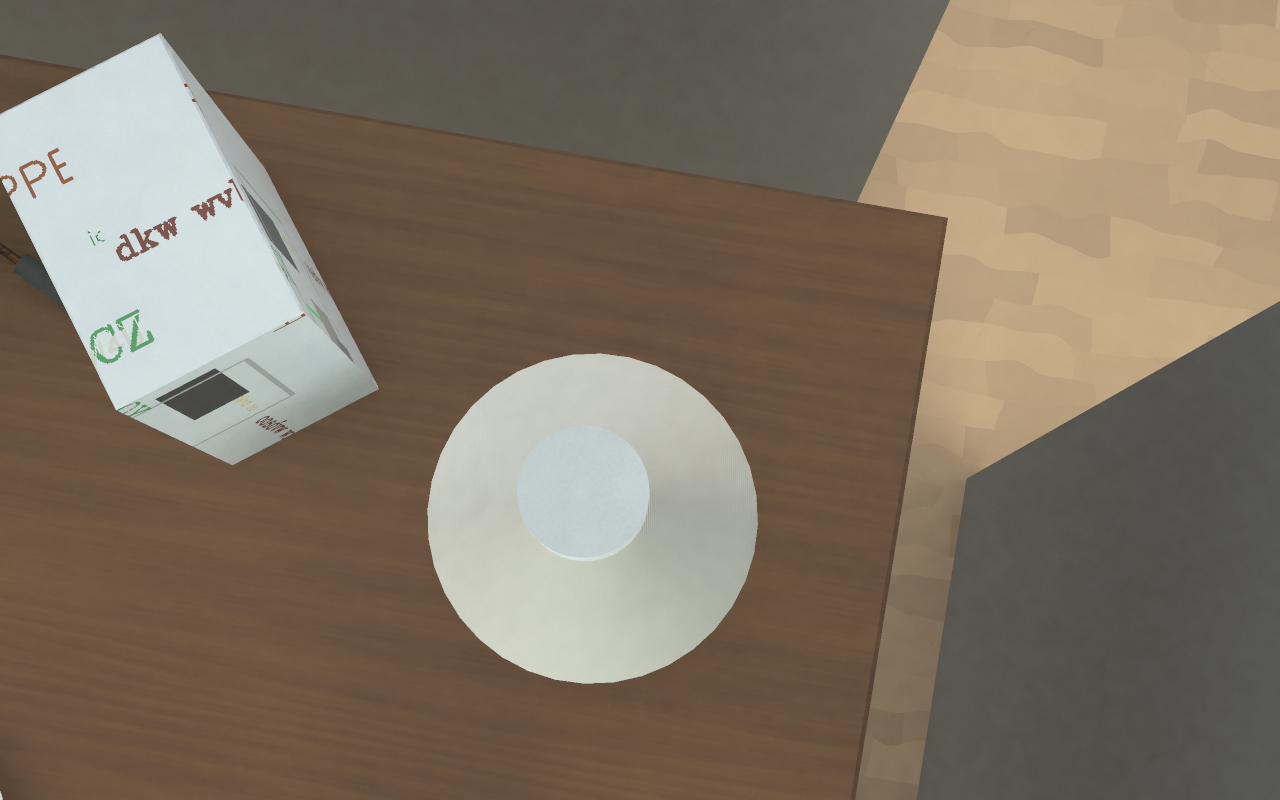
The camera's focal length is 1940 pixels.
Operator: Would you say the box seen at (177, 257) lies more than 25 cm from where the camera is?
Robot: yes
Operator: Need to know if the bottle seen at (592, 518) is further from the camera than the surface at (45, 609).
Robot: no
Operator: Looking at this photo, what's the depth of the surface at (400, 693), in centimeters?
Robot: about 74.1 cm
